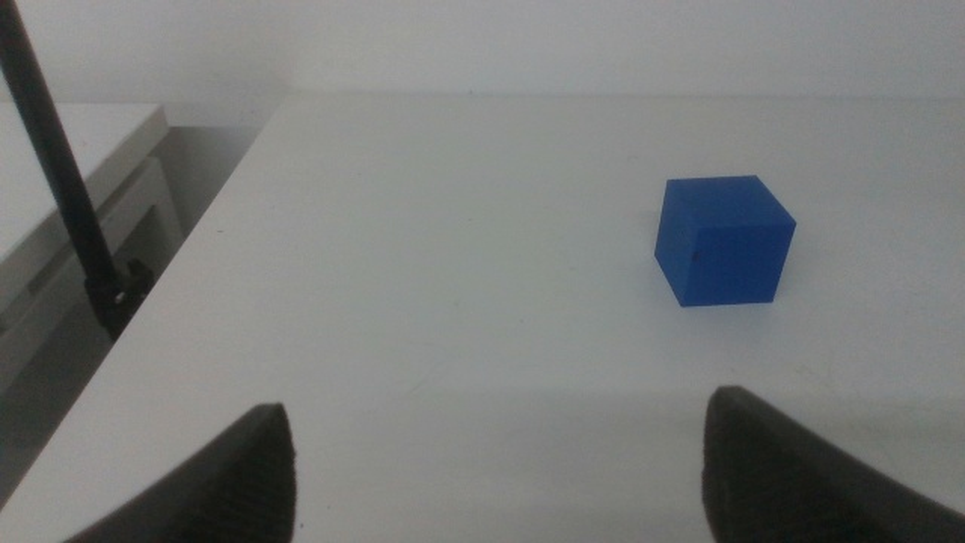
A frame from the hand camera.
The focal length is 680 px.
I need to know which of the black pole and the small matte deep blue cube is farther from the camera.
the black pole
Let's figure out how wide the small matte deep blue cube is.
71 mm
